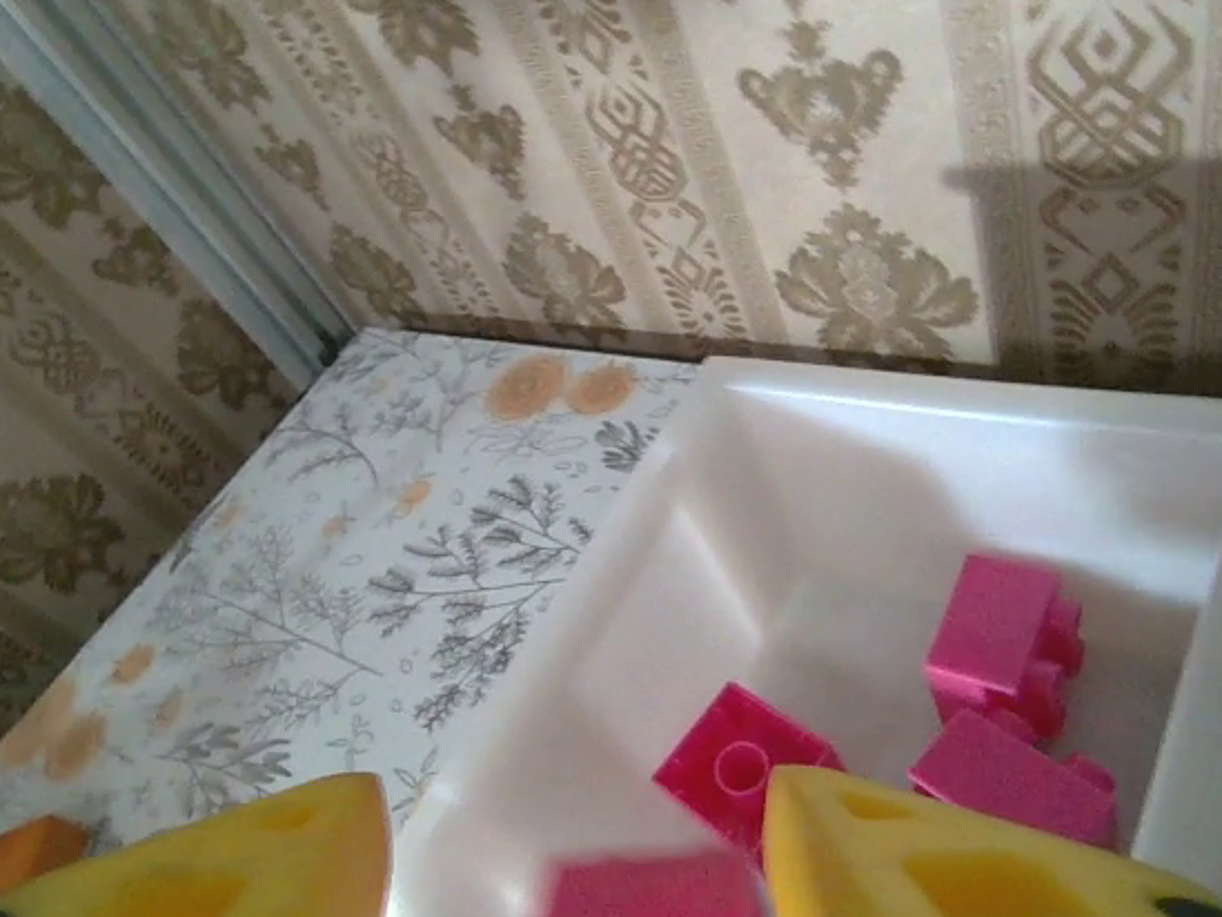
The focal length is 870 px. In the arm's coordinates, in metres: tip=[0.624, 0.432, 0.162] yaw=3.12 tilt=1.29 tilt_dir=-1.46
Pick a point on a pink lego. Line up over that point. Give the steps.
Pink lego: pixel (978, 766)
Spot straight below the gripper: below the picture
Offset right in the picture ~ 0.044 m
Offset up in the picture ~ 0.042 m
Picture right, in the arm's axes = (cos(yaw), sin(yaw)) = (cos(3.12), sin(3.12)) = (-1.000, 0.022)
Picture up, in the arm's axes = (-sin(yaw), cos(yaw)) = (-0.022, -1.000)
Move = offset right * picture right + offset up * picture up = 0.044 * (-1.000, 0.022) + 0.042 * (-0.022, -1.000) = (-0.045, -0.041) m
Target = tip + move = (0.624, 0.432) + (-0.045, -0.041) = (0.579, 0.391) m
Distance to move = sqrt((-0.045)**2 + (-0.041)**2) = 0.061 m
Lined up to begin with (within 0.02 m)? 0.061 >= 0.02, so no
